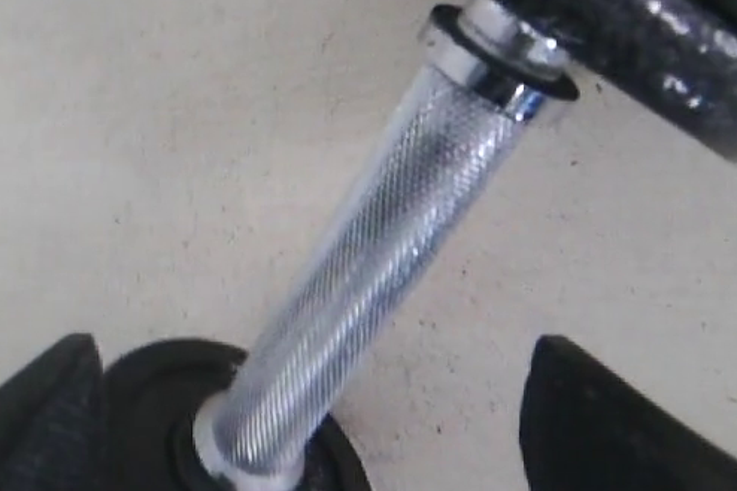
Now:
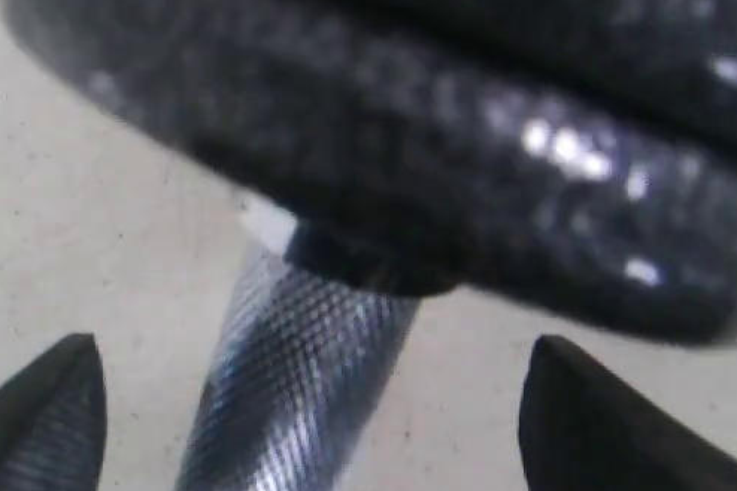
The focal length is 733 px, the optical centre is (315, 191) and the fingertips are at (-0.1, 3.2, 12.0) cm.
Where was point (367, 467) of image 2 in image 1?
[427, 293]
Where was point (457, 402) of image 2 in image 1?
[507, 253]
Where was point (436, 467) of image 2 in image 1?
[479, 300]
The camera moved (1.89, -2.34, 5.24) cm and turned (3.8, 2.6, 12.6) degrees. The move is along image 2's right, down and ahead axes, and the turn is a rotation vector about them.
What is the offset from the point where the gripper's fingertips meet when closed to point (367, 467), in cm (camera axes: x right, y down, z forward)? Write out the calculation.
Same point in image 1: (427, 293)
Lens distortion: small
Without the rotation = (427, 293) rotated by (-3.8, -2.6, -12.6) degrees = (419, 318)
Parallax in y = 318 - 467 = -149 px
Pixels from centre = 318 - 191 = 127 px
Depth = (focal length × move down - pixels from centre × move ahead) / parallax = (733 × (-2.34) - 127 × 5.24) / (-149) = (-1715.22 - 665.48) / (-149) = -2380.7 / (-149) = 16.0 cm
Right of the camera = (x - centre x) × depth / focal length = (367 - 315) × 16.0 / 733 = 1.1 cm
Down from the camera = (y - centre y) × depth / focal length = (467 - 191) × 16.0 / 733 = 6.0 cm
From the fingertips = (right, down, depth) - fingertips = (1.1, 6.0, 16.0) - (-0.1, 3.2, 12.0) = (1.2, 2.8, 4.0) cm
Would the fingertips close on that exact spot? no
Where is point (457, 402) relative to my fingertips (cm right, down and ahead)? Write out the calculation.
Same point in image 1: (507, 253)
Lens distortion: small
Without the rotation = (507, 253) rotated by (-3.8, -2.6, -12.6) degrees = (487, 261)
Parallax in y = 261 - 402 = -141 px
Pixels from centre = 261 - 191 = 70 px
Depth = (focal length × move down - pixels from centre × move ahead) / parallax = (733 × (-2.34) - 70 × 5.24) / (-141) = (-1715.22 - 366.8) / (-141) = -2082.02 / (-141) = 14.8 cm
Right of the camera = (x - centre x) × depth / focal length = (457 - 315) × 14.8 / 733 = 2.9 cm
Down from the camera = (y - centre y) × depth / focal length = (402 - 191) × 14.8 / 733 = 4.3 cm
From the fingertips = (right, down, depth) - fingertips = (2.9, 4.3, 14.8) - (-0.1, 3.2, 12.0) = (3.0, 1.1, 2.8) cm
Would the fingertips close on that exact spot? no
